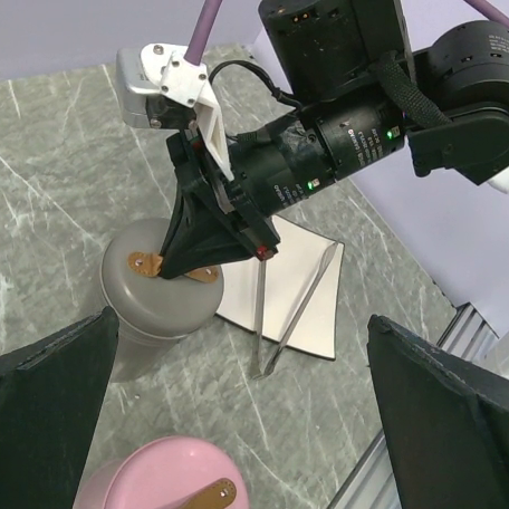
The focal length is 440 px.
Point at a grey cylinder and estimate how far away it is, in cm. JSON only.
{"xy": [160, 311], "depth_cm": 35.1}
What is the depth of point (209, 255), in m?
0.34
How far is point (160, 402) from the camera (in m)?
0.50
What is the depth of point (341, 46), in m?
0.23
